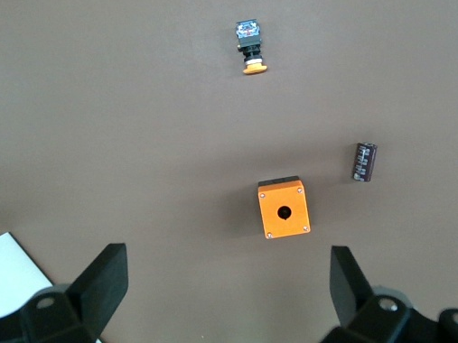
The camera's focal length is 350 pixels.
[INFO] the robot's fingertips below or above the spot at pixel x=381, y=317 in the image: above
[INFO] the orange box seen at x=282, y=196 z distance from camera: 21.5 in
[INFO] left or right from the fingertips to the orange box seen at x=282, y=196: right
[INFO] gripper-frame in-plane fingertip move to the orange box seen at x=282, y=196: 2.2 in to the right, 3.6 in down
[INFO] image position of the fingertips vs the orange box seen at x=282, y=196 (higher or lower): lower
